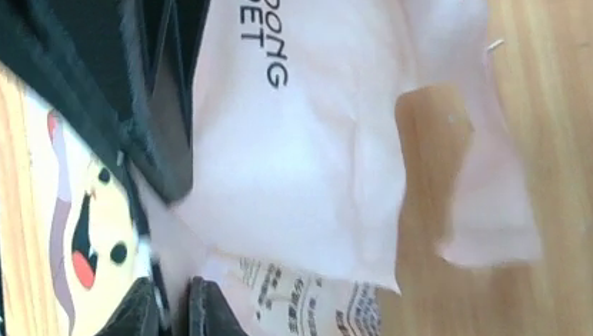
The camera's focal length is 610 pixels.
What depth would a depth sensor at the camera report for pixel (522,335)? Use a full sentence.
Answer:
Relative to the camera, pixel (522,335) sits at a depth of 29.5 cm.
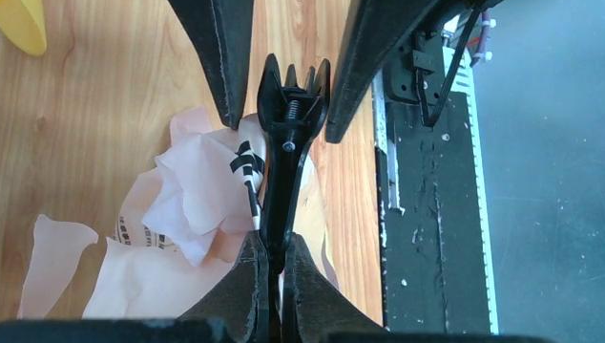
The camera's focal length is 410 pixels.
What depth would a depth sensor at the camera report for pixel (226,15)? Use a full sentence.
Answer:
Relative to the camera, pixel (226,15) sits at a depth of 10.8 cm.
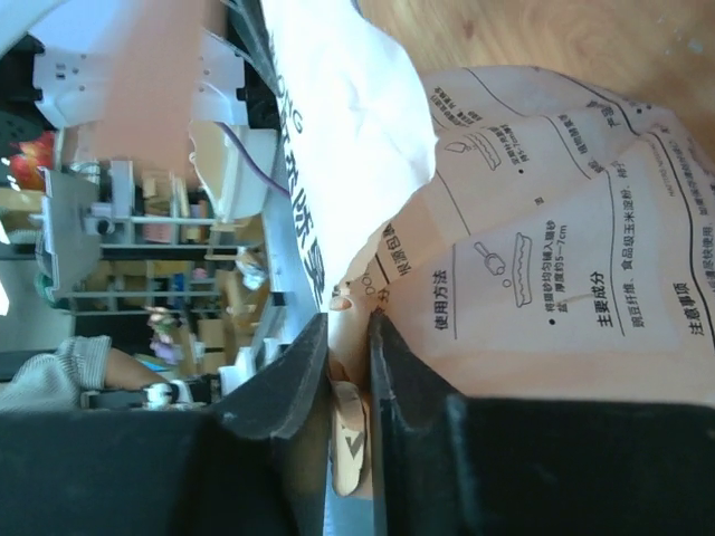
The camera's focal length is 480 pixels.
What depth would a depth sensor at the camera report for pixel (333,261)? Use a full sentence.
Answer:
Relative to the camera, pixel (333,261) sits at a depth of 12.7 cm.
